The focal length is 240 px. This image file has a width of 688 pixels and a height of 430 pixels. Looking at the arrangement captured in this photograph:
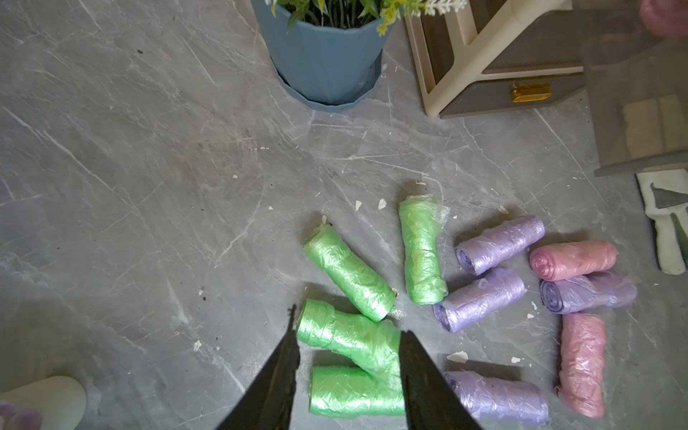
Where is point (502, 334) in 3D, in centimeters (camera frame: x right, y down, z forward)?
(19.2, 14.4, 29.4)

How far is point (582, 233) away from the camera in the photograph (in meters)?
0.334

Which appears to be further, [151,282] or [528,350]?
[528,350]

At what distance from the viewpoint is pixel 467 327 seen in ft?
0.941

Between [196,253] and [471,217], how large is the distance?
32.1 centimetres

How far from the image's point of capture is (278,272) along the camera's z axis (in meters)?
0.257

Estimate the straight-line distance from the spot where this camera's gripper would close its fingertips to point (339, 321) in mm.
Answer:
146

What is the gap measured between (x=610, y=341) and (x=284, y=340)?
0.459m

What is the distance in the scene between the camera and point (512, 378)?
289 millimetres

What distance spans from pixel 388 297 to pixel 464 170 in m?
0.186

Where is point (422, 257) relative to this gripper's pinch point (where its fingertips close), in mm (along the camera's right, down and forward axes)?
(81, -2, 160)

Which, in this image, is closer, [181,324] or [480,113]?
[181,324]

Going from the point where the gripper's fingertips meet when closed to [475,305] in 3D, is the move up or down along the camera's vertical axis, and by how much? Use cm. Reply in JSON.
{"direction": "down", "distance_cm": 4.7}

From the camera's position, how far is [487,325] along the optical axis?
0.292 m

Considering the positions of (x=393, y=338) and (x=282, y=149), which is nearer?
(x=393, y=338)

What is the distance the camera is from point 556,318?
0.310 m

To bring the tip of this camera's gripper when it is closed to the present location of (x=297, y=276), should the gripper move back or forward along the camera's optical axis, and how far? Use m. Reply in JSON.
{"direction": "forward", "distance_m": 0.165}

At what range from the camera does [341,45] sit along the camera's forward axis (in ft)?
0.591

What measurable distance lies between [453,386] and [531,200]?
0.242 metres

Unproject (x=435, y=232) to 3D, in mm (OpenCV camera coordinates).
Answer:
(95, 23, 254)

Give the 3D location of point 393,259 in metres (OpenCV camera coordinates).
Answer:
(0.055, 0.056, 0.281)

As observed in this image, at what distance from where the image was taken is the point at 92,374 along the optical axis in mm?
219

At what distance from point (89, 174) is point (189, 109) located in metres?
0.112

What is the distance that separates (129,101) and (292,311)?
268mm

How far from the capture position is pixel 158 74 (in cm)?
26.1
